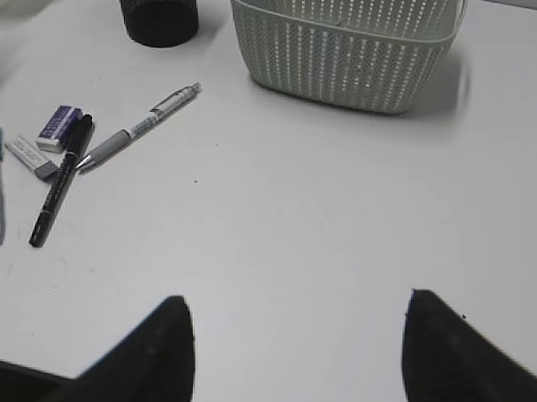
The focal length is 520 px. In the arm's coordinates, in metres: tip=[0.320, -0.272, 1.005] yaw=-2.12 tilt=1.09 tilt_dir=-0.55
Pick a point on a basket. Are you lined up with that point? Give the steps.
Basket: at (347, 46)
Where the gripper would land if lowered straight down: below the picture
Error right in the picture: about 0.046 m
Error up in the picture: about 0.328 m
Picture right, in the arm's axes = (cos(yaw), sin(yaw)) = (cos(-2.12), sin(-2.12)) = (-0.522, -0.853)
Picture up, in the arm's axes = (-sin(yaw), cos(yaw)) = (0.853, -0.522)
Move = error right * picture right + error up * picture up = 0.046 * (-0.522, -0.853) + 0.328 * (0.853, -0.522) = (0.256, -0.210) m
New position = tip + move = (0.320, -0.272) + (0.256, -0.210) = (0.576, -0.482) m
Distance to move = sqrt(0.256^2 + (-0.210)^2) = 0.331 m
Lined up (within 0.02 m)? 0.331 >= 0.02, so no
